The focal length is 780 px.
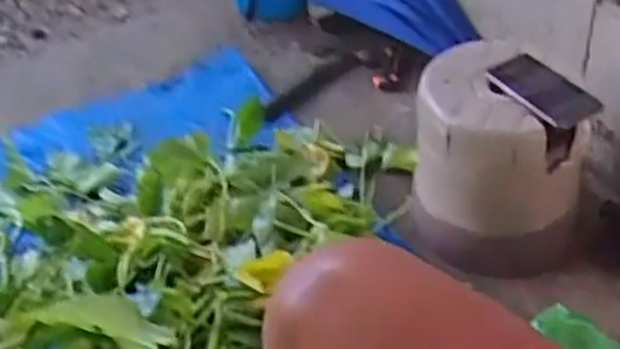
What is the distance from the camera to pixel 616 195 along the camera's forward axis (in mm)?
1227

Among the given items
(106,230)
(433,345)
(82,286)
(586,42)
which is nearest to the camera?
(433,345)

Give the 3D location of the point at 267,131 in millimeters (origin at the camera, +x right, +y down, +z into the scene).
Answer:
(-70, -72, 1349)

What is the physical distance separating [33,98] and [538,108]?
3.170ft

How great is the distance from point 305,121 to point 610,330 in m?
0.616

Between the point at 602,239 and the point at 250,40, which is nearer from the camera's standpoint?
the point at 602,239

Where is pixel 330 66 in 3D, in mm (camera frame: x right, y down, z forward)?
(40, -202, 1482)

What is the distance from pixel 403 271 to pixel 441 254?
2.067 ft

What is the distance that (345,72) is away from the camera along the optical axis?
1.480 metres

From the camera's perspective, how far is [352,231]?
1035mm

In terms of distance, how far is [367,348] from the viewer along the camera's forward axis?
1.527ft

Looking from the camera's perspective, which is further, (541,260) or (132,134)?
(132,134)

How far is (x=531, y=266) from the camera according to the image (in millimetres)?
1128

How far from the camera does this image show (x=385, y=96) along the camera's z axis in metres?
1.431

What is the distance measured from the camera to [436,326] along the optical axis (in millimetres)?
467

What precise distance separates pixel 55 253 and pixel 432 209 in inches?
20.30

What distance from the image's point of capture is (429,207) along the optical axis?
1077 millimetres

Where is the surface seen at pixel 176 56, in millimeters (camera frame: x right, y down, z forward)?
(-257, -229, 1587)

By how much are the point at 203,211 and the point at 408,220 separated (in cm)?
28.7

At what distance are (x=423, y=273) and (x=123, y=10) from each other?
1.978 metres

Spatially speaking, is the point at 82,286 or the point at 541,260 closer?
the point at 82,286

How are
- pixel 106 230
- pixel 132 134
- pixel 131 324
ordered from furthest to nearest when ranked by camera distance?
pixel 132 134 > pixel 106 230 > pixel 131 324

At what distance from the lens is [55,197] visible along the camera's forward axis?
48.19 inches
